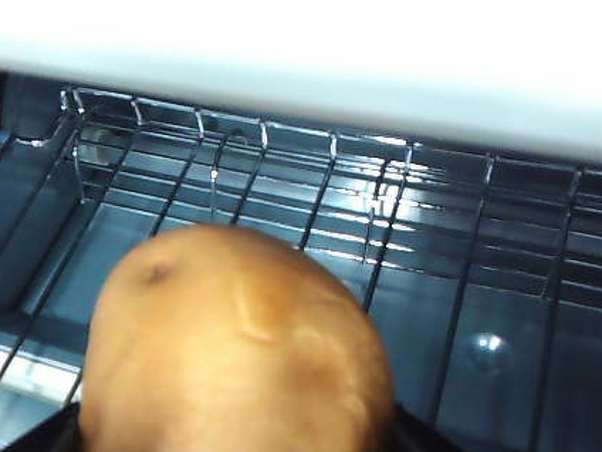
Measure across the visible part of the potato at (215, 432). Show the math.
Actual span ≈ 5.3 cm
Edge pixels: (81, 432), (391, 432)
Span in the image = 391 - 81 = 310 px
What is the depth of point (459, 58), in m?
0.063
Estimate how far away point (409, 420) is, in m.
0.122
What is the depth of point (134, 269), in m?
0.115
